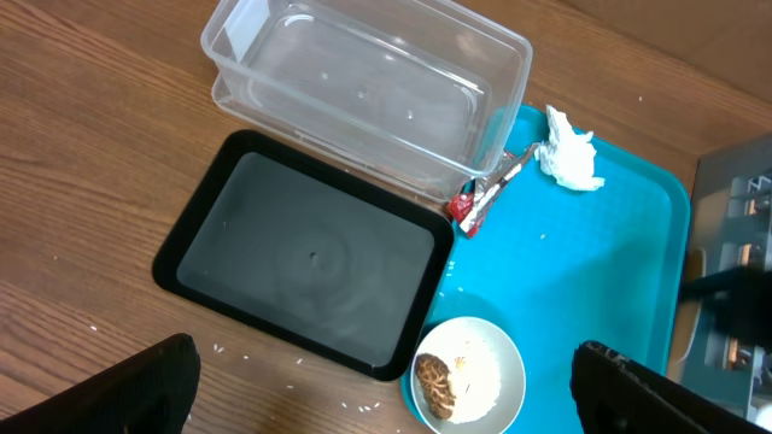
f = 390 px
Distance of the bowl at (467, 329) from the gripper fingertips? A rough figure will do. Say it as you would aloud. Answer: Thirty-six centimetres.
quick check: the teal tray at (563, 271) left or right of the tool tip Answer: Right.
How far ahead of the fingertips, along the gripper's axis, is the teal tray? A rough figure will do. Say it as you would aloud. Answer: Thirty-four centimetres.
